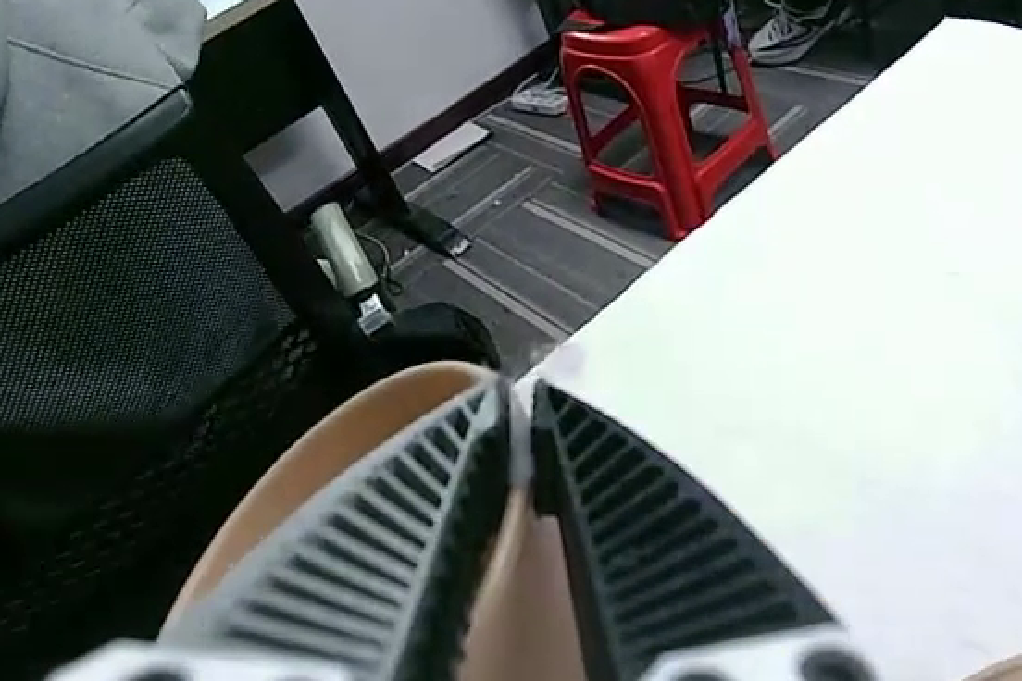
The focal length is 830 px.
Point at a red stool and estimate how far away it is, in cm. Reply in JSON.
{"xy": [643, 58], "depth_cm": 165.4}
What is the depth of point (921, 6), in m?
2.253
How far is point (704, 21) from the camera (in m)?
1.670
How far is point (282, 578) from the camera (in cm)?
8.8
